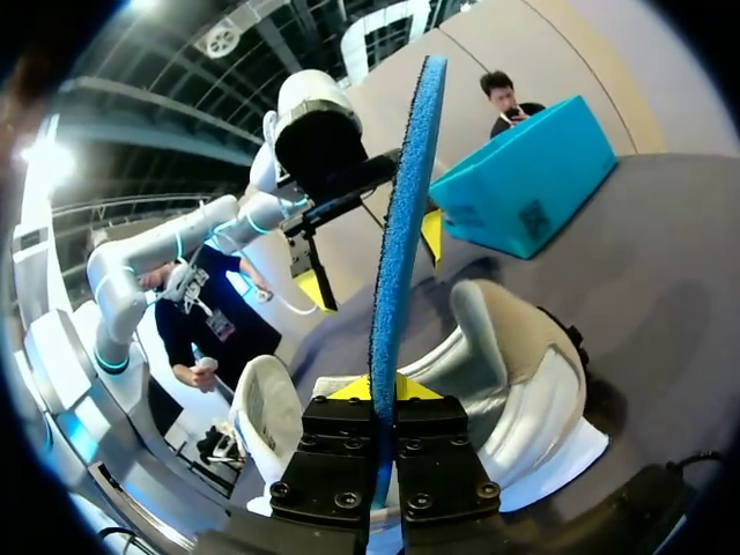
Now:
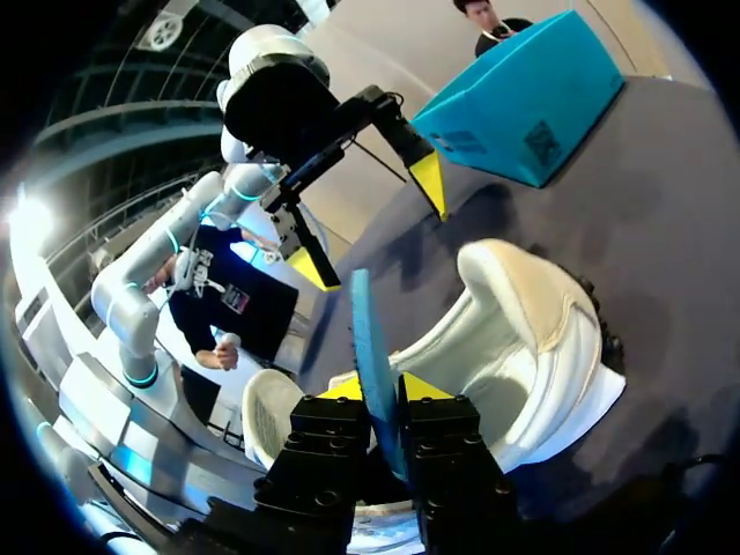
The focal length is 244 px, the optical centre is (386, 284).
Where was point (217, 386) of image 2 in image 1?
[180, 408]
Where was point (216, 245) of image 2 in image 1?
[214, 268]
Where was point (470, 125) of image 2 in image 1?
[472, 199]
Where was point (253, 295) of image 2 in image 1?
[239, 328]
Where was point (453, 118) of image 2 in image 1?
[459, 192]
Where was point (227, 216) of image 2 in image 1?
[234, 242]
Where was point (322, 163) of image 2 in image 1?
[341, 206]
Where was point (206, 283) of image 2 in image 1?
[195, 302]
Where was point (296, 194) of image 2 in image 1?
[313, 228]
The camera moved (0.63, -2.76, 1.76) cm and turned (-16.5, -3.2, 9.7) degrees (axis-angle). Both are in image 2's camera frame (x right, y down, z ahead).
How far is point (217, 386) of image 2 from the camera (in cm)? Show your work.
Same point in image 1: (180, 408)
Lens distortion: too large to triangulate
Estimated depth ≈ 196.3 cm
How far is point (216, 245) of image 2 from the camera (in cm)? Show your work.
Same point in image 1: (214, 268)
Lens distortion: too large to triangulate
Estimated depth ≈ 81.0 cm
